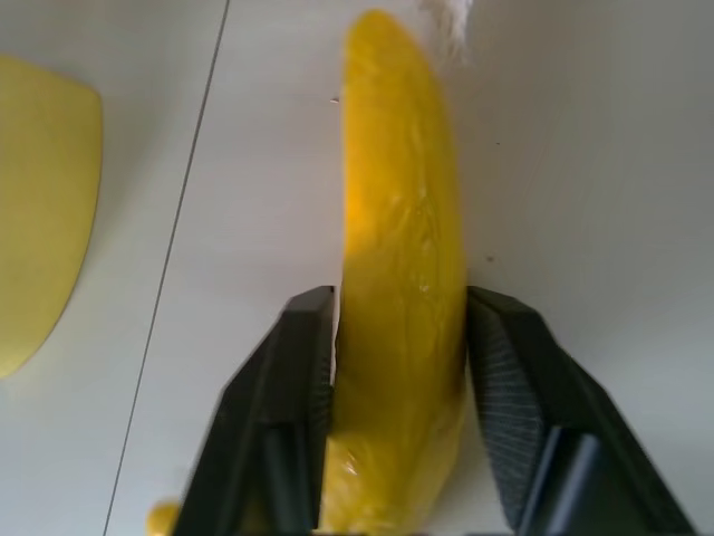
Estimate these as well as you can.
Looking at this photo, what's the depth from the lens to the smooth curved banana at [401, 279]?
8.1 centimeters
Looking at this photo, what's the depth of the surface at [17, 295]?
16.0 centimeters
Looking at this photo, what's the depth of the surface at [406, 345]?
8.0 centimeters
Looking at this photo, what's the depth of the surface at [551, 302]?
8.5 centimeters
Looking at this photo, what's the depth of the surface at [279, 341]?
7.2 centimeters
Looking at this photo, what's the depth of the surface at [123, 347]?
15.8 centimeters
